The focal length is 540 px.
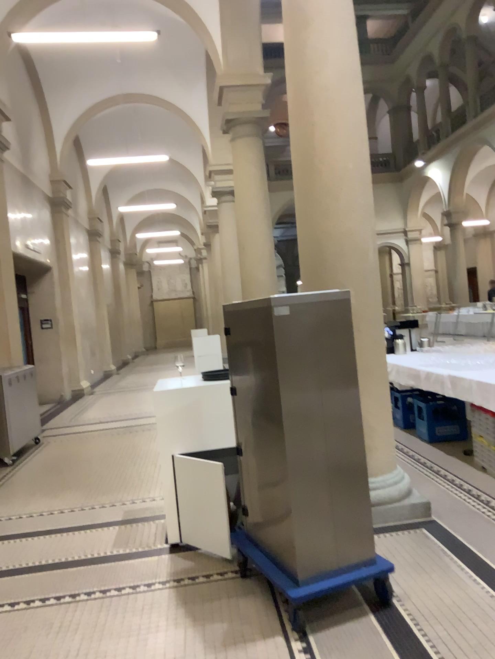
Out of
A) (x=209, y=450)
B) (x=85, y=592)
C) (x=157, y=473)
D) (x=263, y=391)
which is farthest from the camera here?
(x=157, y=473)

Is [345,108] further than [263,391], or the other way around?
[345,108]

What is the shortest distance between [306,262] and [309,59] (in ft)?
4.32

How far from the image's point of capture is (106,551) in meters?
3.46

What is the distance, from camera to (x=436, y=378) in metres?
4.84

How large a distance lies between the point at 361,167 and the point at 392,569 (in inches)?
95.0

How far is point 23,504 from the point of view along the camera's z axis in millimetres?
4660

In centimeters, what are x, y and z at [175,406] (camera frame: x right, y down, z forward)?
(-46, 49, 340)

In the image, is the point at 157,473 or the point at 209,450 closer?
the point at 209,450

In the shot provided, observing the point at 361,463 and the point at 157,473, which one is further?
the point at 157,473

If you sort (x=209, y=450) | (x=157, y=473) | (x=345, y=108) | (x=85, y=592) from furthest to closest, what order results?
1. (x=157, y=473)
2. (x=345, y=108)
3. (x=209, y=450)
4. (x=85, y=592)

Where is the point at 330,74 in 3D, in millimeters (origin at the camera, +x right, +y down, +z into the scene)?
(530, -1648, 3541)

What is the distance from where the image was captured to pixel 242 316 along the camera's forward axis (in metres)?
2.71

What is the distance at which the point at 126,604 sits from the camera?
277 centimetres

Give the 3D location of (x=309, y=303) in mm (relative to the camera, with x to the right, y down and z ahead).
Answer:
(278, -109, 2484)

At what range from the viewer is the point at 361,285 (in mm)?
3598

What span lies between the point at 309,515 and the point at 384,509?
4.03 ft

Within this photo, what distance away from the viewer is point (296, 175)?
369 cm

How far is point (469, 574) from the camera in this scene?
2.78 metres

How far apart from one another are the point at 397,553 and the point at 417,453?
5.99ft

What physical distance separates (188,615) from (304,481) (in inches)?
35.1

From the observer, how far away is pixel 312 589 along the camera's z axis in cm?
241

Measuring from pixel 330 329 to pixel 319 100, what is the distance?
5.97 feet
